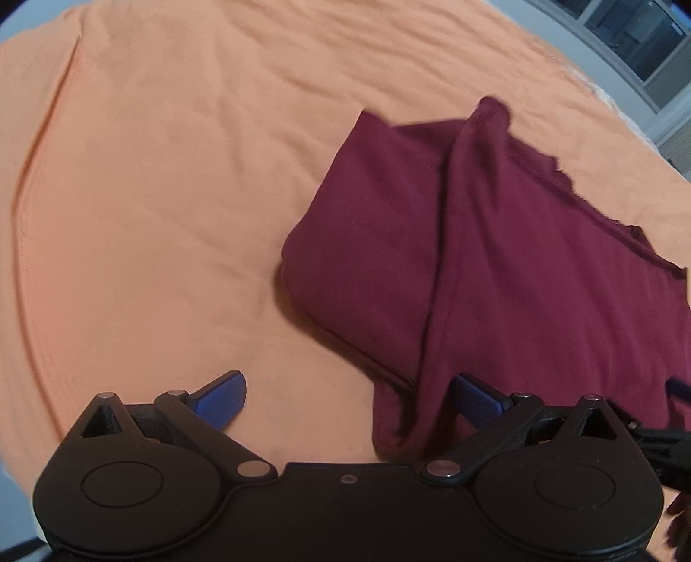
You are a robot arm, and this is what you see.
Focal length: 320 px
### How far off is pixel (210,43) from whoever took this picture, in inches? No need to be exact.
Roughly 9 in.

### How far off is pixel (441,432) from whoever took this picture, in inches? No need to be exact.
Roughly 6 in.

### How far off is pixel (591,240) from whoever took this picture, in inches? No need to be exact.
Roughly 9 in.

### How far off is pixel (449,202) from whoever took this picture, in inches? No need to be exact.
Roughly 7 in.

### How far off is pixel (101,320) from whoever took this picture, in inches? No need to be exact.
Roughly 5 in.

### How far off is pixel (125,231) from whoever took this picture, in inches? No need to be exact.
Roughly 6 in.

